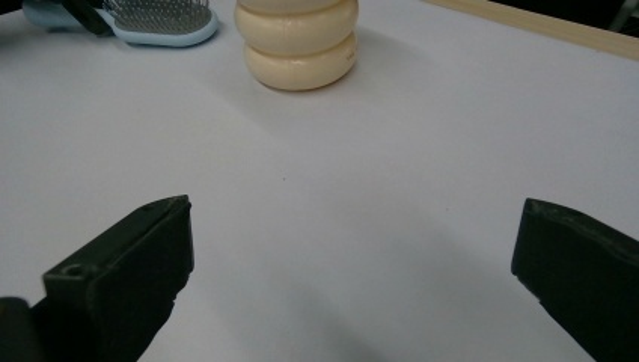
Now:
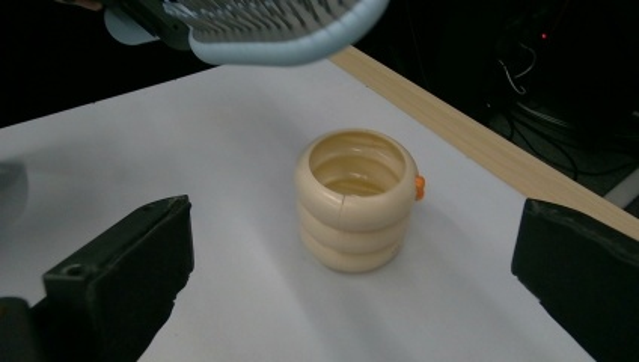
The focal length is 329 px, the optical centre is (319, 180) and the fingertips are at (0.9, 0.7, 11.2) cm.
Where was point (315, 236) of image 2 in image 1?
[258, 46]
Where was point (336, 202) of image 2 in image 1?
out of view
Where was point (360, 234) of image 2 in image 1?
[309, 15]
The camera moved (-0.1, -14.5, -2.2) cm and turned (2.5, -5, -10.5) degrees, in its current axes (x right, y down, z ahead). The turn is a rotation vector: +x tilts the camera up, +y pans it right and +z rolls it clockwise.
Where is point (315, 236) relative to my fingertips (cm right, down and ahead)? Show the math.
Same point in image 1: (258, 46)
Lens distortion: small
With the camera's turn undone = (258, 46) rotated by (-2.5, 5, 10.5) degrees = (311, 58)
Disparity in y = 58 − 236 = -178 px
Pixels from centre = 58 − 180 = -122 px
Depth = (focal length × move down − pixels from centre × move ahead) / disparity = (329 × (-14.5) − (-122) × (-2.2)) / (-178) = (-4770.5 − 268.4) / (-178) = -5038.9 / (-178) = 28.3 cm
Right of the camera = (x − centre x) × depth / focal length = (315 − 319) × 28.3 / 329 = -0.3 cm
Down from the camera = (y − centre y) × depth / focal length = (236 − 180) × 28.3 / 329 = 4.8 cm
From the fingertips = (right, down, depth) − fingertips = (-0.3, 4.8, 28.3) − (0.9, 0.7, 11.2) = (-1.2, 4.1, 17.1) cm
Between the fingers? no
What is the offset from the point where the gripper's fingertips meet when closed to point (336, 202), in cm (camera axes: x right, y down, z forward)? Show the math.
Same point in image 1: out of view, so can't triangulate
Depth by eye ≈ 23.8 cm
Right of the camera = (x − centre x) × depth / focal length = (336 − 319) × 23.8 / 329 = 1.2 cm
Down from the camera = (y − centre y) × depth / focal length = (202 − 180) × 23.8 / 329 = 1.6 cm
From the fingertips = (right, down, depth) − fingertips = (1.2, 1.6, 23.8) − (0.9, 0.7, 11.2) = (0.3, 0.9, 12.6) cm
Between the fingers? no
